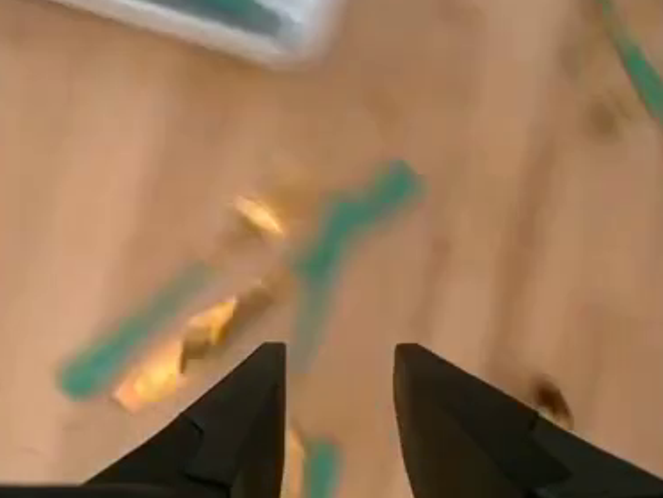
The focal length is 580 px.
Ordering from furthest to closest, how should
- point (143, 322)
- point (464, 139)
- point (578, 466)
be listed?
point (464, 139) → point (143, 322) → point (578, 466)

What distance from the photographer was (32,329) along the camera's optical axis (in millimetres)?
327

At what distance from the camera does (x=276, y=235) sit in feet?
1.173

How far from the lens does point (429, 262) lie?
0.370 metres

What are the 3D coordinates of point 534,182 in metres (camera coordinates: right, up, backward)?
(0.132, 0.043, -0.389)

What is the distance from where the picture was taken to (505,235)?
38.1 centimetres

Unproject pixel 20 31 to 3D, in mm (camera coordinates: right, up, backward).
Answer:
(-195, 136, -352)

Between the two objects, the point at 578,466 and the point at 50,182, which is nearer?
the point at 578,466

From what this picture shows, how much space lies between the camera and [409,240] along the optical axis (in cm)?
37.0

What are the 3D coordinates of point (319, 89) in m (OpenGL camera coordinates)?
(-0.009, 0.102, -0.375)

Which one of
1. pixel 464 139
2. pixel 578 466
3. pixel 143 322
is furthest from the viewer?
pixel 464 139

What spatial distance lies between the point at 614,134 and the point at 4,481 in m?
0.441

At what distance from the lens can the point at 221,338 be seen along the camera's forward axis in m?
0.343

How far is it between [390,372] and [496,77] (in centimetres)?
20.8

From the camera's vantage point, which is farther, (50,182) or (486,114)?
(486,114)

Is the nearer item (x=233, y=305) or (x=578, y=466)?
(x=578, y=466)

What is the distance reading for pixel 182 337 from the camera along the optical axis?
1.115 ft

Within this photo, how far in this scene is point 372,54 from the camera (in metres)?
0.384

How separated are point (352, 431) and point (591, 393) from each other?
0.156 meters

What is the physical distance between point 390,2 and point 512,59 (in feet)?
0.297

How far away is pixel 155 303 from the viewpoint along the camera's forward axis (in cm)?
34.1

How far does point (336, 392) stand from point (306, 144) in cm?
15.5

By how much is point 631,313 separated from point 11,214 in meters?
0.397
